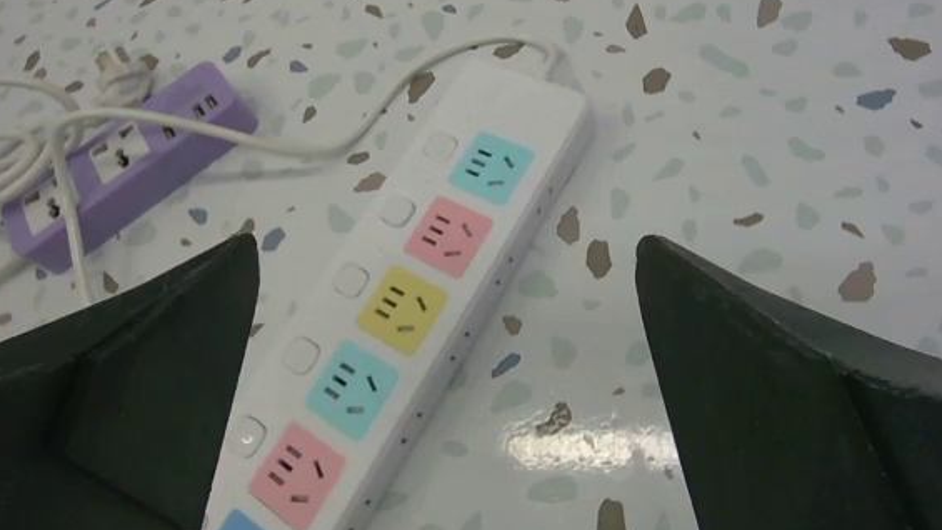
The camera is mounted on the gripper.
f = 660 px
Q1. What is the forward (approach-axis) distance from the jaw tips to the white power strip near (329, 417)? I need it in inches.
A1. 0.8

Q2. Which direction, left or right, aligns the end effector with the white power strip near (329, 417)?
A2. left

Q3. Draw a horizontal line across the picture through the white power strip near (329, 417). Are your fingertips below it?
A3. no

